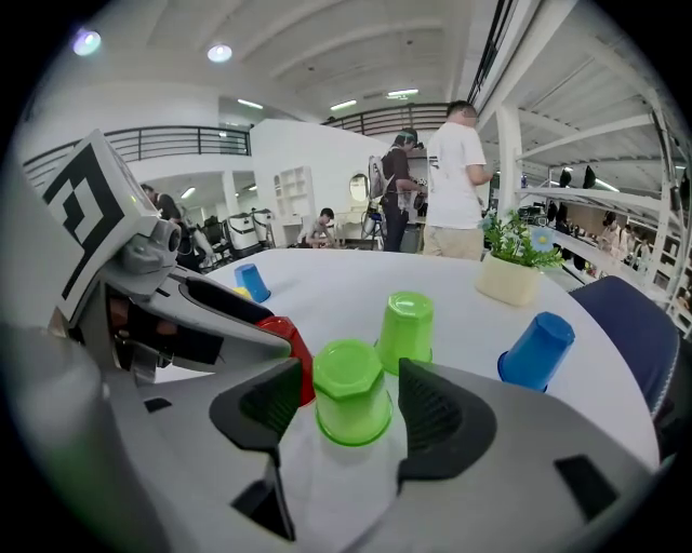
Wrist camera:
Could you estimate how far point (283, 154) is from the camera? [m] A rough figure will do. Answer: 3.5 m
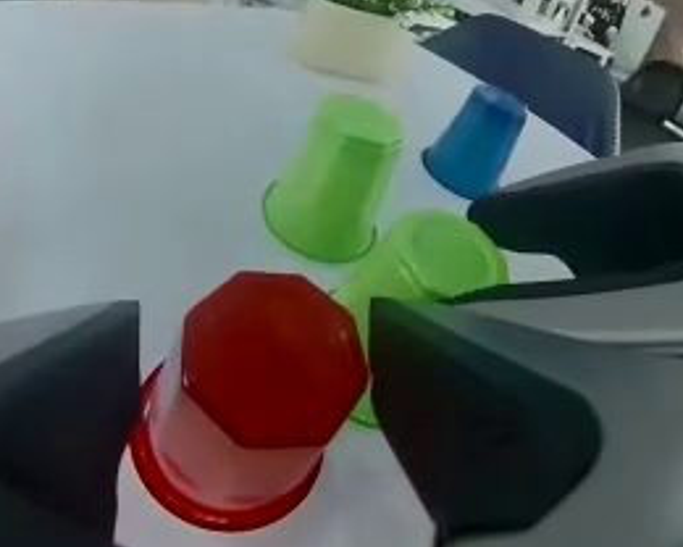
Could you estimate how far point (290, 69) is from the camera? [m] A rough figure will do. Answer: 0.4 m
